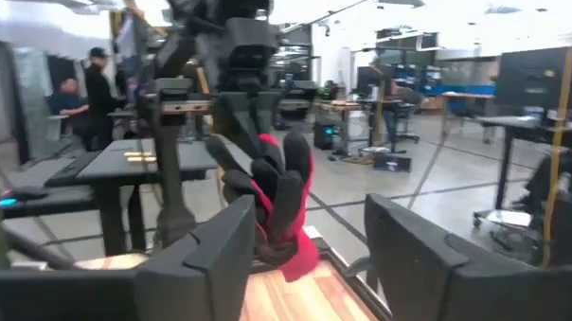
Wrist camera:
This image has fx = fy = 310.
Q: If the gripper moves 10 centimetres in the direction it points, is it still short of the glove, or not? Return a boolean.
A: True
Q: Determine if the glove is positioned left of the end effector. Return a boolean.
A: True
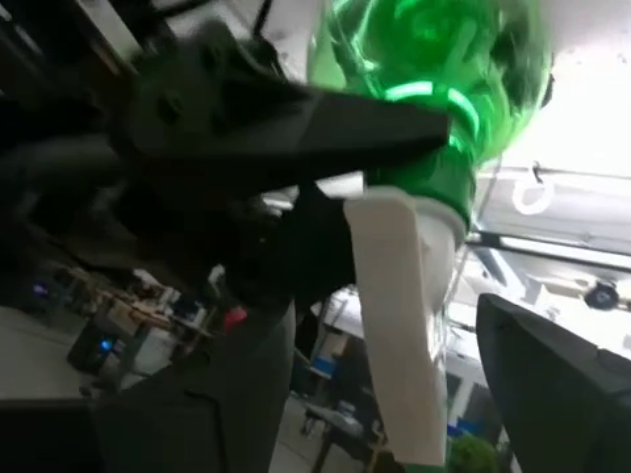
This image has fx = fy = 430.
Q: If the gripper moves 2.7 centimetres in the direction it points, is it still short of the translucent green vessel, or not? Return a boolean.
A: True
Q: Determine if the translucent green vessel is positioned left of the end effector. Return a boolean.
A: False
